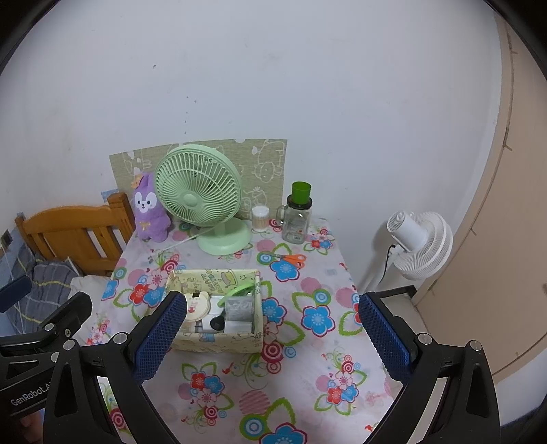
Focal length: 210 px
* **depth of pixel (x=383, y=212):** 0.795m
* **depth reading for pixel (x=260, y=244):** 0.642m
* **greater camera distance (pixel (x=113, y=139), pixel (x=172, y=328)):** Pixel (x=113, y=139)
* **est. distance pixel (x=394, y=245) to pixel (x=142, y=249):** 0.907m
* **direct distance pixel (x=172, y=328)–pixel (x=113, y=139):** 0.705m
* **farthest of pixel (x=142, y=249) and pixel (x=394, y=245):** Pixel (x=394, y=245)
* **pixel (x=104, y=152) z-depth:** 0.502m
